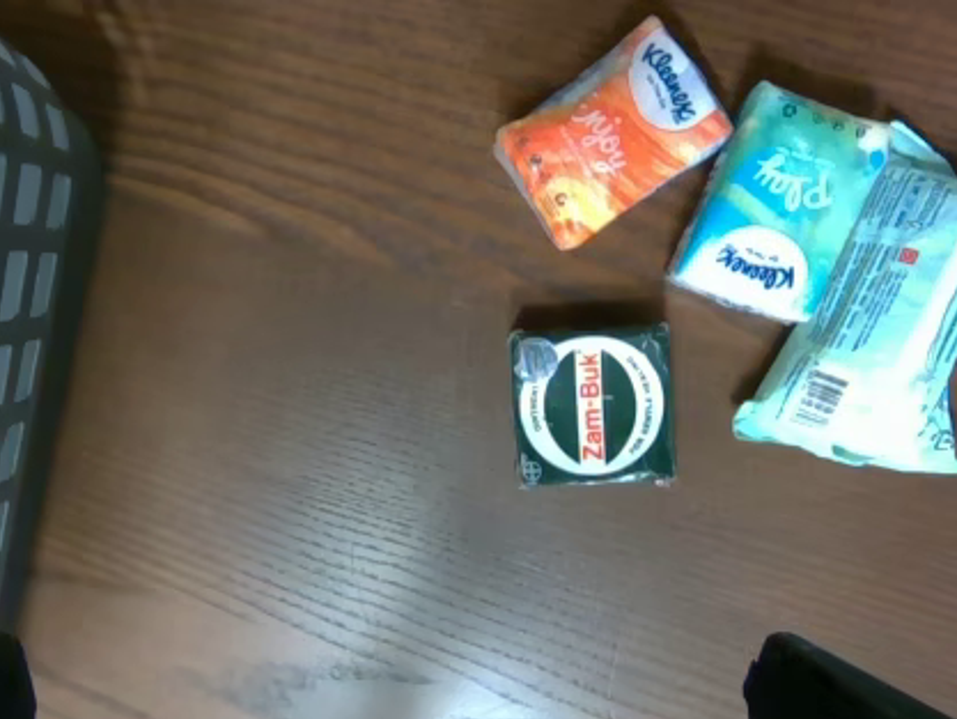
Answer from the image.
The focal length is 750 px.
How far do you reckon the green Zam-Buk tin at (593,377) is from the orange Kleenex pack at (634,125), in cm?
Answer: ~9.4 cm
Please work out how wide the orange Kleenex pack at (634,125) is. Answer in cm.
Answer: ~4.9 cm
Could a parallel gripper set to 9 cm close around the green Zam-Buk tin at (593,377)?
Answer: yes
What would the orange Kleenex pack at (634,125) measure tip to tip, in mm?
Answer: ~75 mm
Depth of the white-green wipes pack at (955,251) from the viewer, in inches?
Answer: ~9.9 in
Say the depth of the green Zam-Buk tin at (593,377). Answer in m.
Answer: ~0.293 m
